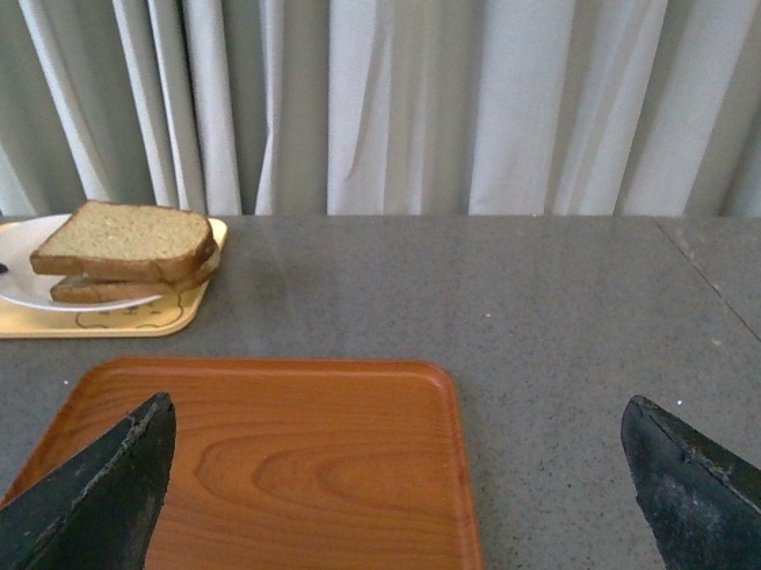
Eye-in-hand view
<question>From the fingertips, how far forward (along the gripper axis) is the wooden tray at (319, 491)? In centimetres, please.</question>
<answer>Around 16.9 cm forward.</answer>
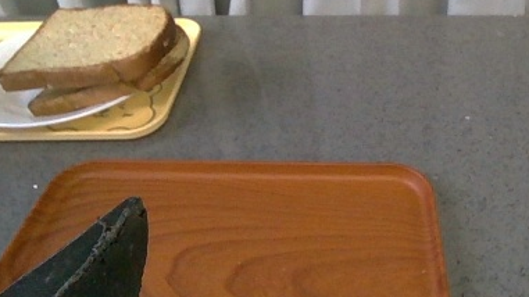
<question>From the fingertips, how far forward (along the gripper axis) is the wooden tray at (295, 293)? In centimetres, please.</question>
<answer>Around 17.3 cm forward.</answer>
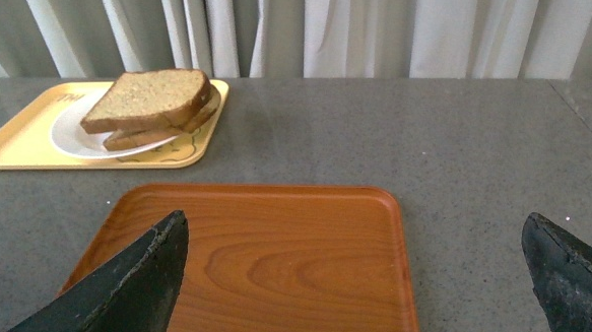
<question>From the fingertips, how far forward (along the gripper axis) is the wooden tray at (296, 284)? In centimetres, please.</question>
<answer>Around 16.9 cm forward.</answer>
